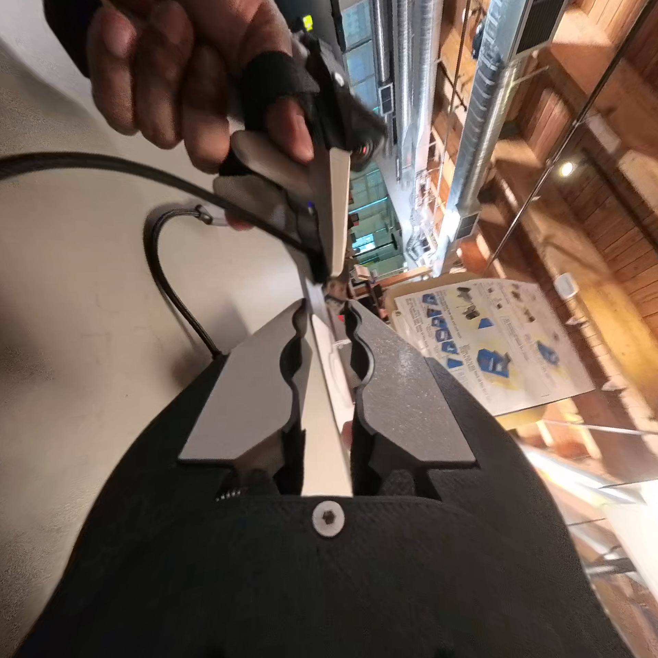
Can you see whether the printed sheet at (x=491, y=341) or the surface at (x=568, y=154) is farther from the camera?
surface at (x=568, y=154)
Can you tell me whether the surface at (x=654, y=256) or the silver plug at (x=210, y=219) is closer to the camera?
silver plug at (x=210, y=219)
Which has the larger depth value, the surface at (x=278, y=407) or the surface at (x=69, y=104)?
surface at (x=69, y=104)
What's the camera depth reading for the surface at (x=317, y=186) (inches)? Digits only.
5.6
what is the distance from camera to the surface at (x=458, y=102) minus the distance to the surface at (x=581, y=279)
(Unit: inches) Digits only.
64.2
